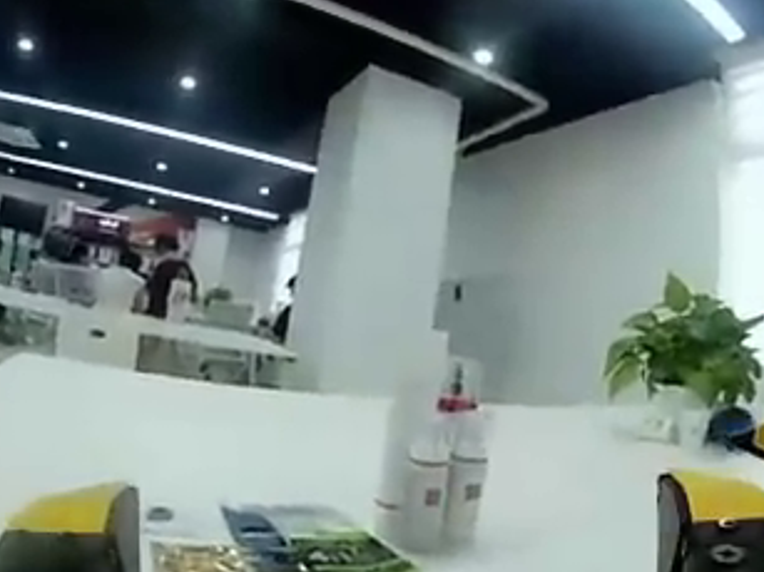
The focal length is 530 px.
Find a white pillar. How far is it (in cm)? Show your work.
Position in the image: (386, 150)
Opposite edges: (308, 223), (444, 244)
Size in the image = √((444 - 308)² + (244 - 223)²) = 138 px
True size ≈ 89.8 cm
Depth = focal length × true size / size in the image = 530 × 89.8 / 138 = 344.9 cm
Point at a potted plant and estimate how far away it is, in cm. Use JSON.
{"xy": [685, 349], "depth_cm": 101.7}
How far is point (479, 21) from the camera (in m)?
2.817
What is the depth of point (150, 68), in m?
3.773
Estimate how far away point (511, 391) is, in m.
3.362
